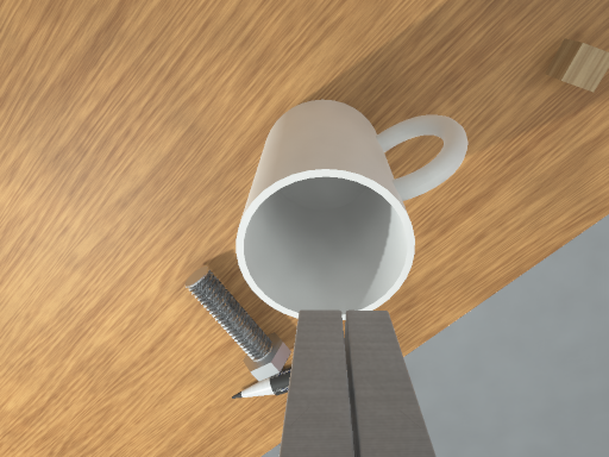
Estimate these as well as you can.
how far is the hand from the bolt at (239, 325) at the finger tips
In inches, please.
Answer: 8.7 inches.
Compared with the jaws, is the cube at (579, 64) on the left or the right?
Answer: Right.
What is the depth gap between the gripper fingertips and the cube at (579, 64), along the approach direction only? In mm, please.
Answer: 166 millimetres.
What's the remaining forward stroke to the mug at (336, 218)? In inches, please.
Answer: 6.7 inches.
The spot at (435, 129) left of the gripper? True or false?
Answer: False.
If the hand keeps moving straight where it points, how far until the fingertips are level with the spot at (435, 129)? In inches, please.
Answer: 5.3 inches.
